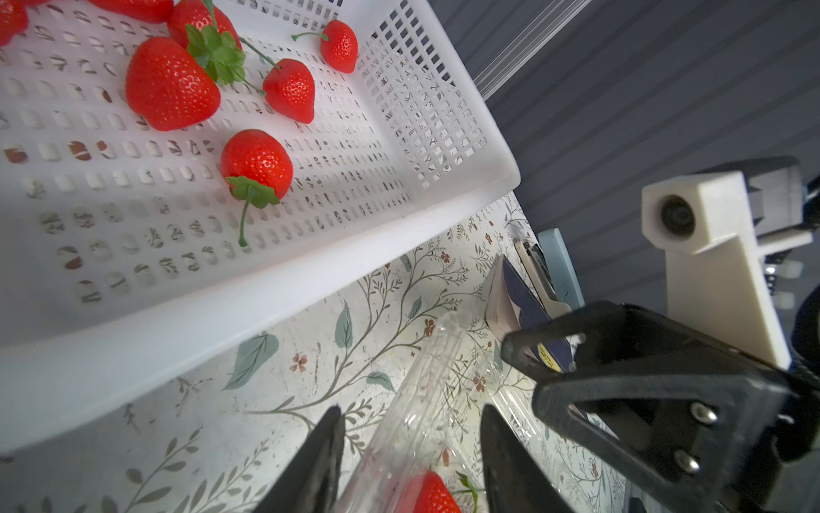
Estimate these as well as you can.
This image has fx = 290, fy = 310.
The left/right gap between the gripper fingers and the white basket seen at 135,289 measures 128 millimetres left.
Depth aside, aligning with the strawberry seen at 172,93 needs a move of 120 millimetres left and 91 millimetres up.
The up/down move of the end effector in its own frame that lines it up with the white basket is 14 millimetres up.
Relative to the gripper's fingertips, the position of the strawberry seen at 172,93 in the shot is higher.
